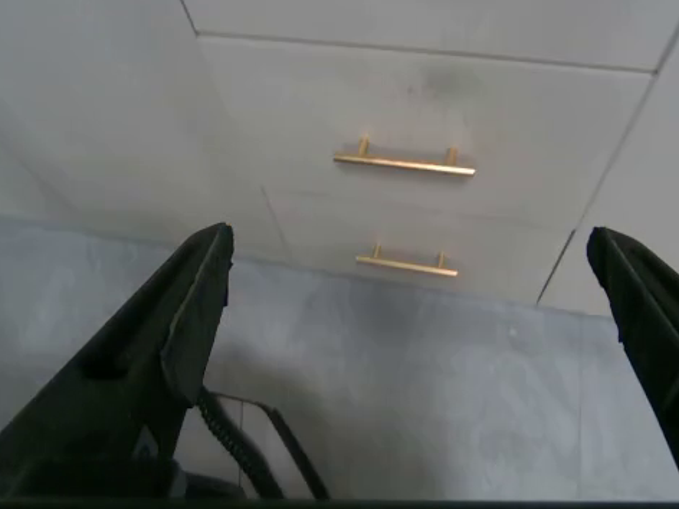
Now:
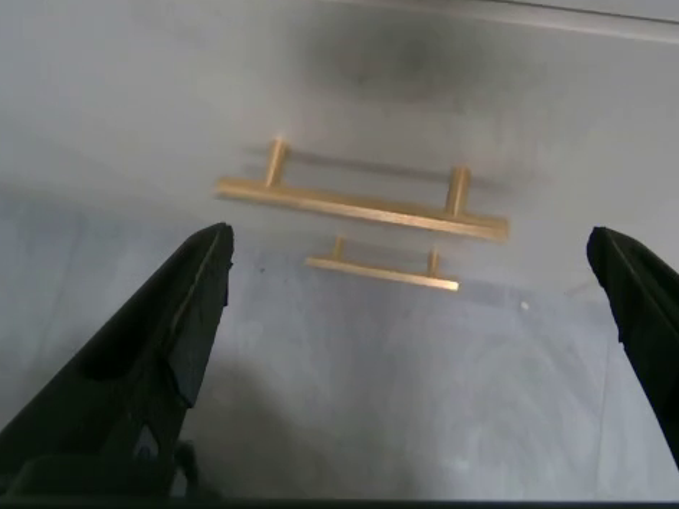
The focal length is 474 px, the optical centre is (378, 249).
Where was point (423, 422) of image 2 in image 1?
[434, 419]
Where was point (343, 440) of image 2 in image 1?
[368, 434]
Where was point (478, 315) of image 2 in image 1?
[476, 340]
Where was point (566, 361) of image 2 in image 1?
[548, 375]
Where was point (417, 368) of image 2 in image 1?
[429, 378]
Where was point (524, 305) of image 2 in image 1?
[512, 331]
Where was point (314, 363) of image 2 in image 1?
[346, 373]
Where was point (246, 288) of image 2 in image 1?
[295, 318]
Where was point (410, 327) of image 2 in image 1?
[423, 347]
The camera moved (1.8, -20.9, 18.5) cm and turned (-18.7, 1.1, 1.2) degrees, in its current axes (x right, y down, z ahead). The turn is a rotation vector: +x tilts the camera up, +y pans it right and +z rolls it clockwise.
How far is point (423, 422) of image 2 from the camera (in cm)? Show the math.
Match in image 1: (434, 419)
Lens distortion: small
Corrected for the turn = (434, 419) rotated by (18.7, -1.1, -1.2) degrees = (423, 256)
Parallax in y = 256 - 422 = -166 px
Pixels from centre = 256 - 249 = 7 px
Depth = (focal length * move down - pixels from centre * move ahead) / parallax = (474 * (-20.9) - 7 * 18.5) / (-166) = (-9906.6 - 129.5) / (-166) = -10036.1 / (-166) = 60.5 cm
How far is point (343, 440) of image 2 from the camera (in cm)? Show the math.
Match in image 1: (368, 434)
Lens distortion: small
Corrected for the turn = (368, 434) rotated by (18.7, -1.1, -1.2) degrees = (362, 271)
Parallax in y = 271 - 440 = -169 px
Pixels from centre = 271 - 249 = 22 px
Depth = (focal length * move down - pixels from centre * move ahead) / parallax = (474 * (-20.9) - 22 * 18.5) / (-169) = (-9906.6 - 407) / (-169) = -10313.6 / (-169) = 61.0 cm
